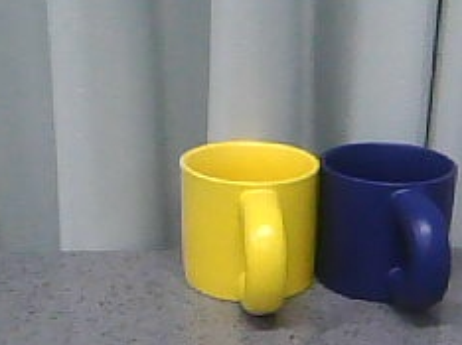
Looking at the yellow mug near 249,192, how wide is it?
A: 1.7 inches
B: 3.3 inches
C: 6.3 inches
B
